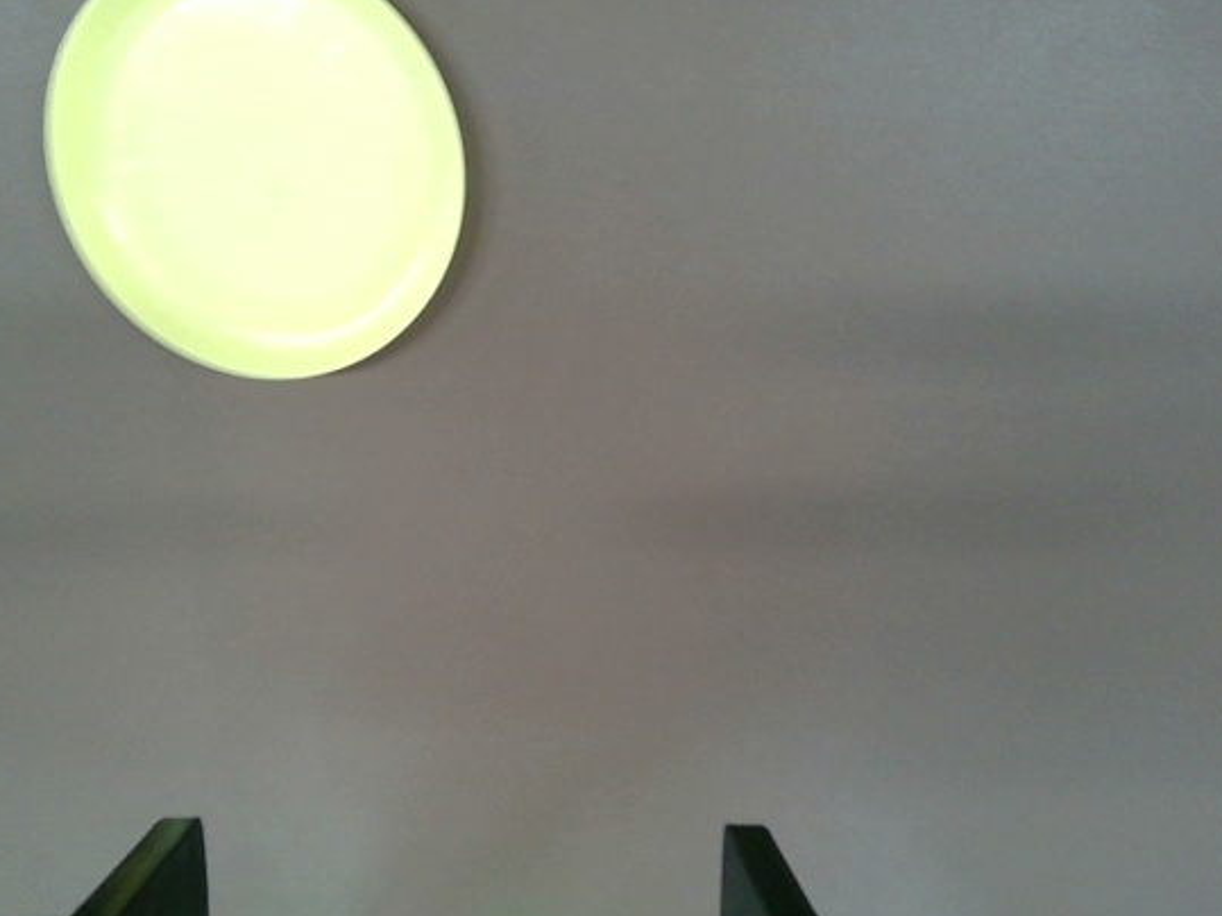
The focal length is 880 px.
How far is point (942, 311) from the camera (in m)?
0.434
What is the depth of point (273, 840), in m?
0.582
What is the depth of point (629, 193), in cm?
41.2
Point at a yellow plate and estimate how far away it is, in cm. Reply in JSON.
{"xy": [257, 177], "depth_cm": 40.7}
